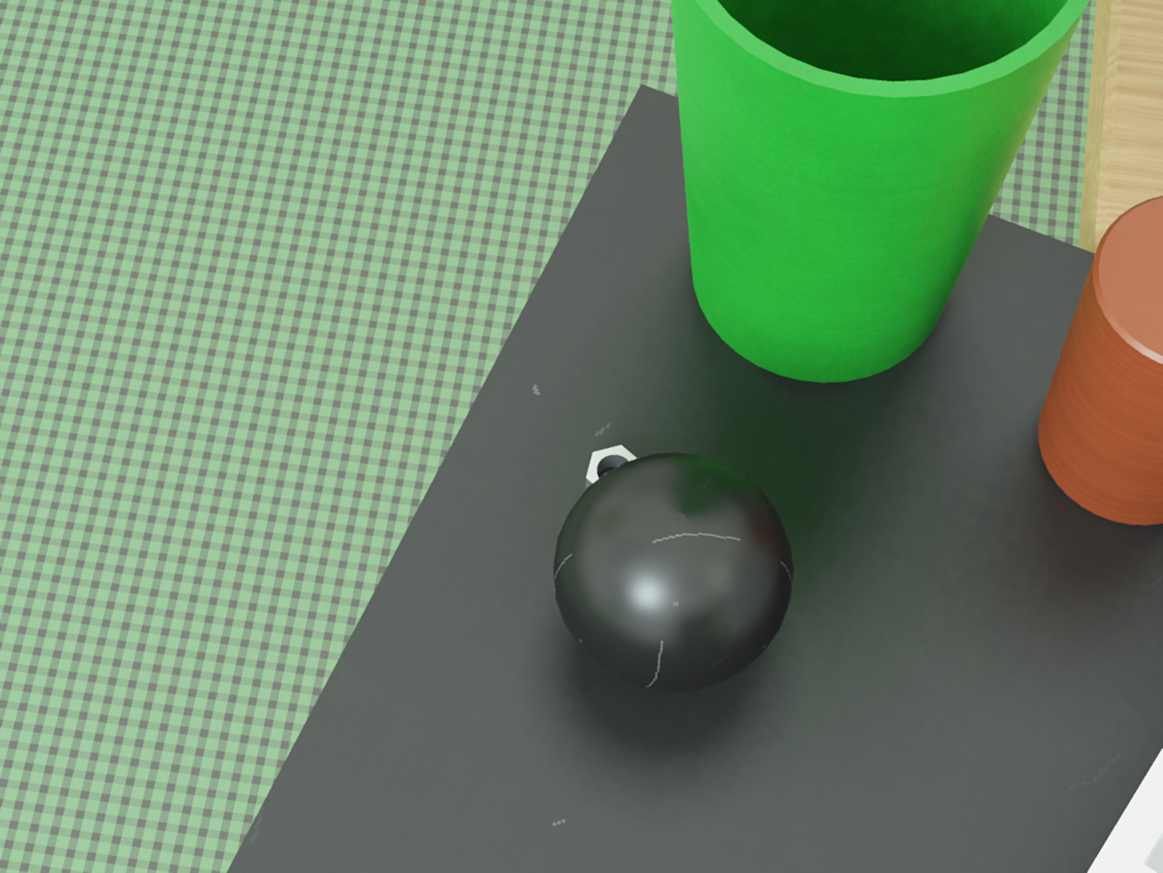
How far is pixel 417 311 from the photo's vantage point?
1.262 metres

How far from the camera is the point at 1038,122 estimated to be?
1.317 metres

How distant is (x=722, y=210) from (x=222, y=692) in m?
0.701

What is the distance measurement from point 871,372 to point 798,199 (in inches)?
2.92

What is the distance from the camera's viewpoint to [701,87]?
1.579 feet

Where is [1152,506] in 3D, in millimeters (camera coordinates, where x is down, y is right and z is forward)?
(13, 107, 533)

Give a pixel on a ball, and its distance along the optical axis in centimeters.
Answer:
(673,572), 48.9 centimeters

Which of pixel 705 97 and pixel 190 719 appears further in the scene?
pixel 190 719

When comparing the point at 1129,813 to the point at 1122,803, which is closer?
the point at 1129,813

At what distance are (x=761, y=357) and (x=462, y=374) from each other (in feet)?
2.301

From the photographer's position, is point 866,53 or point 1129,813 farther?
point 866,53

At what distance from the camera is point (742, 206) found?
0.501 meters

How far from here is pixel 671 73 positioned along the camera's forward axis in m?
1.326

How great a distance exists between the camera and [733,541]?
0.492 metres

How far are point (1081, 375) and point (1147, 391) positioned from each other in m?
0.018

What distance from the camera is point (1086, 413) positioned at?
0.518m

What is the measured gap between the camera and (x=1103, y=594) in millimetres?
534

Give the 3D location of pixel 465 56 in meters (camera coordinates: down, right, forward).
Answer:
(-0.176, -0.054, 1.327)
